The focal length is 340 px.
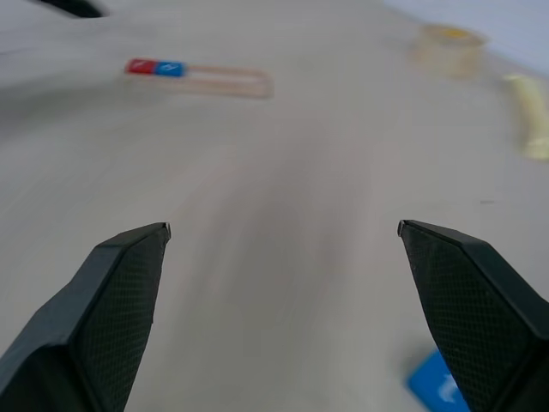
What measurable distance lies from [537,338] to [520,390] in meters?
0.011

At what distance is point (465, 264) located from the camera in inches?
2.75

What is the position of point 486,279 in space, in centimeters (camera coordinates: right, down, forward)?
(4.2, 1.4, 6.4)

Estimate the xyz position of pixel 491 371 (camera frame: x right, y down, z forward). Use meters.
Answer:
(0.042, 0.031, 0.062)

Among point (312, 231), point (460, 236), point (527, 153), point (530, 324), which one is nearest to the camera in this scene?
point (530, 324)

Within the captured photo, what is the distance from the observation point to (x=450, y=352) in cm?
7.5

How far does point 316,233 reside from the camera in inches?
9.93

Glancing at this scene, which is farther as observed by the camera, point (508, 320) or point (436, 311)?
point (436, 311)

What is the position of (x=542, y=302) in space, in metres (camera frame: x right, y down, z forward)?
(0.049, 0.017, 0.060)

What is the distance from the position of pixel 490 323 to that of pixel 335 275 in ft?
0.534

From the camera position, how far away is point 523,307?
0.058m

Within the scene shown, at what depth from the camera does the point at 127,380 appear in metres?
0.071

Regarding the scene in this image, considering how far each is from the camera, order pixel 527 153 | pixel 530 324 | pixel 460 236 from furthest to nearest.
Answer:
pixel 527 153
pixel 460 236
pixel 530 324

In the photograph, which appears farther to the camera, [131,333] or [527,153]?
[527,153]

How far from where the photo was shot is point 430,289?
8.5 centimetres

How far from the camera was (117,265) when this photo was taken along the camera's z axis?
0.222ft

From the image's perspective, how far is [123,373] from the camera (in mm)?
69

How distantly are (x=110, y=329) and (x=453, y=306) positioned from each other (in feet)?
0.235

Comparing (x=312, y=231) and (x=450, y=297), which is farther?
(x=312, y=231)

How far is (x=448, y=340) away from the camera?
0.249 feet

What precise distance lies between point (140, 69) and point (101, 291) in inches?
15.92

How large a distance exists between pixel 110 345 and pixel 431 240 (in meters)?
0.076
